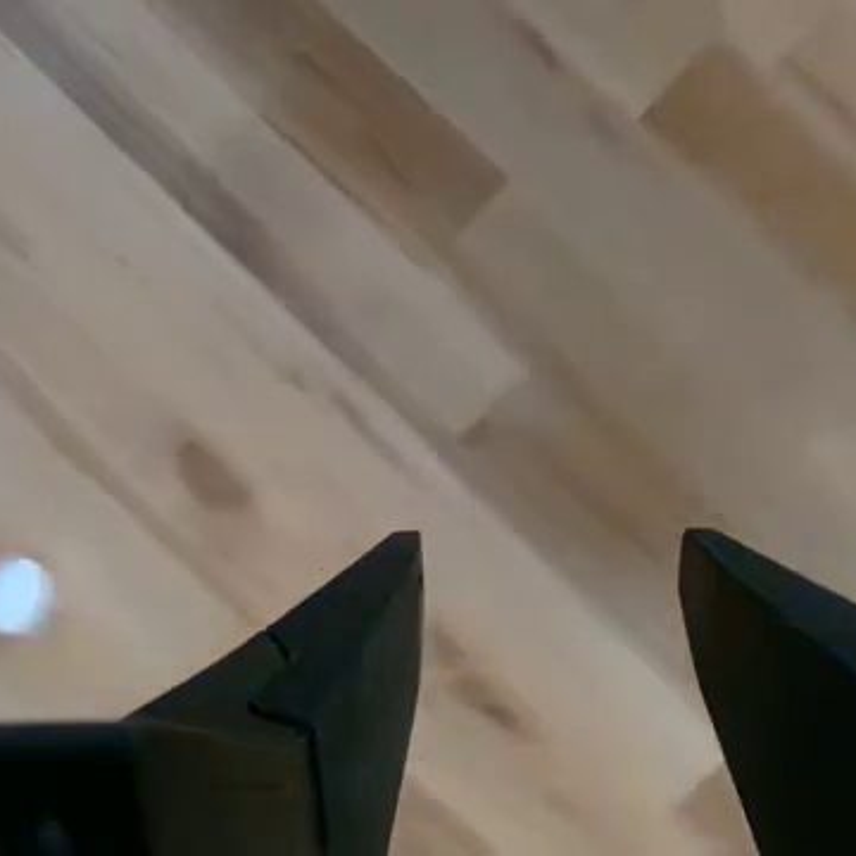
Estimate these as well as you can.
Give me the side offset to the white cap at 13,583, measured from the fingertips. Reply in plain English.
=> For the fingers to line up with the white cap at 13,583, the hand should shift 18.2 cm left.
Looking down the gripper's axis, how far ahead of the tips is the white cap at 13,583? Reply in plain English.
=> In the pointing direction, the distance still to close between the jaws and the white cap at 13,583 is 14.1 cm.
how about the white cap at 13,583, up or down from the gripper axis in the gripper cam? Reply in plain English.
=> From the wrist cam's viewpoint, getting the tool on the white cap at 13,583 means going down.
